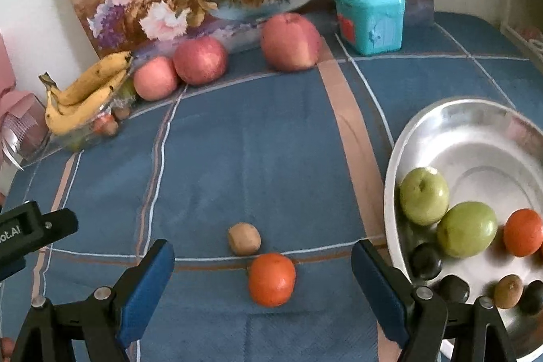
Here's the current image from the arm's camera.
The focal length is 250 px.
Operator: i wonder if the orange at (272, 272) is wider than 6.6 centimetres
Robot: no
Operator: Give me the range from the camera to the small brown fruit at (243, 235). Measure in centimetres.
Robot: 17.7 centimetres
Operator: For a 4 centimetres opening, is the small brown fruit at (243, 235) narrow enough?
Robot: yes
